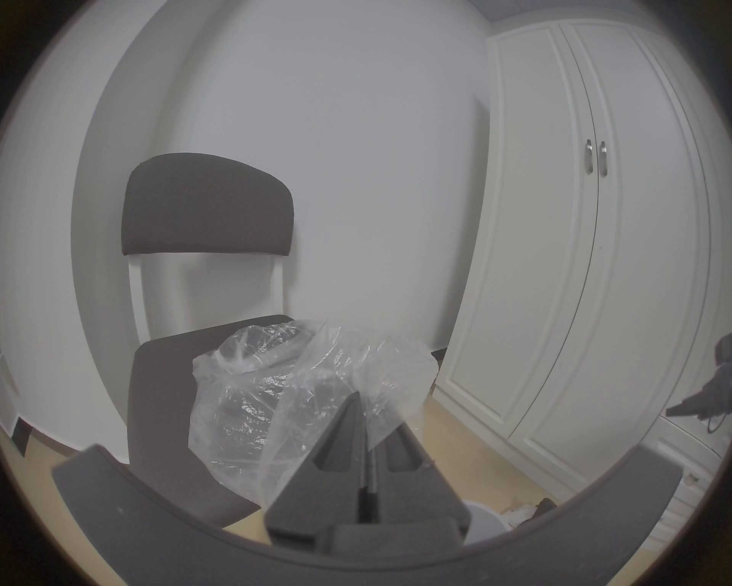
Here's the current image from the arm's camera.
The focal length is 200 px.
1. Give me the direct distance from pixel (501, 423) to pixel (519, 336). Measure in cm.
Approx. 33.5 cm
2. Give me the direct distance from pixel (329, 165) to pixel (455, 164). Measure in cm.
Approx. 61.0 cm
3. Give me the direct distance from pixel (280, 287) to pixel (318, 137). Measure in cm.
Approx. 46.4 cm
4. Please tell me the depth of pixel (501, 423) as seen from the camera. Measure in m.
Approx. 0.550 m
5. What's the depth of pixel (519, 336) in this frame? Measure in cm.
Approx. 53.3 cm
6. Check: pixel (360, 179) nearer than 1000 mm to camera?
Yes
